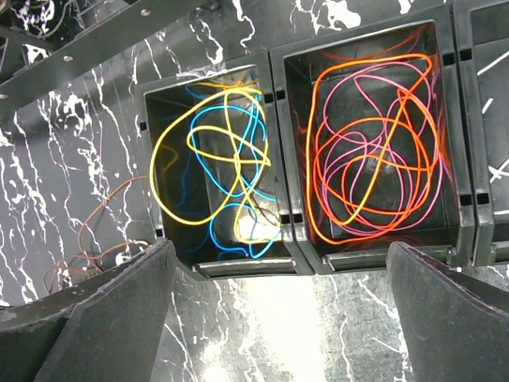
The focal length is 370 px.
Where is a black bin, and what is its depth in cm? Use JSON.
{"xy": [213, 251], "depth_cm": 36.1}
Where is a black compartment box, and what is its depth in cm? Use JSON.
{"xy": [444, 235], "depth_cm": 28.6}
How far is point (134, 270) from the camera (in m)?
0.109
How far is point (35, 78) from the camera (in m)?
0.365
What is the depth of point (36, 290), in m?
0.468
